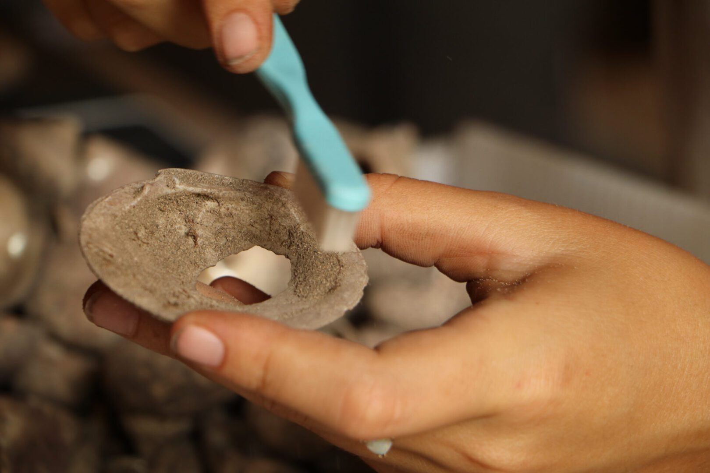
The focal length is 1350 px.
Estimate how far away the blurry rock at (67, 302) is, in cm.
58.1
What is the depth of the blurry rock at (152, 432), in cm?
52.5
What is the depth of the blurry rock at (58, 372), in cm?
55.4
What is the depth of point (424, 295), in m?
0.636
